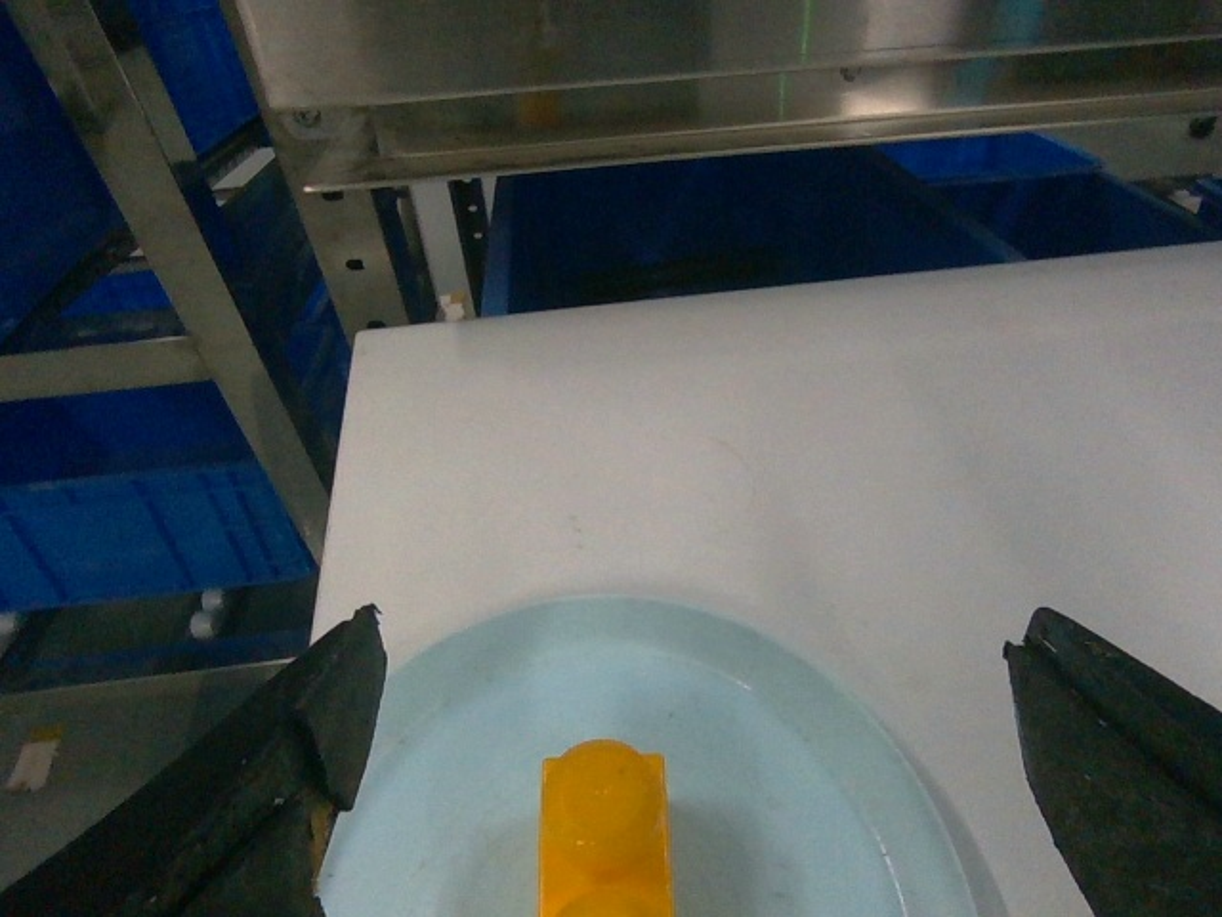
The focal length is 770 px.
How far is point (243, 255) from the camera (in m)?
0.491
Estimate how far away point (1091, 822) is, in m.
0.087
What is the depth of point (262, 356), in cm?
50.6
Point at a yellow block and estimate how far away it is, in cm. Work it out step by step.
Position in the image: (600, 831)
Opposite edges: (541, 828), (669, 828)
Apparent span = 669 - 541 = 128 px
Physical span ~ 3.0 cm
Distance from the camera = focal length * physical span / apparent span = 770 * 3.0 / 128 = 18.0 cm
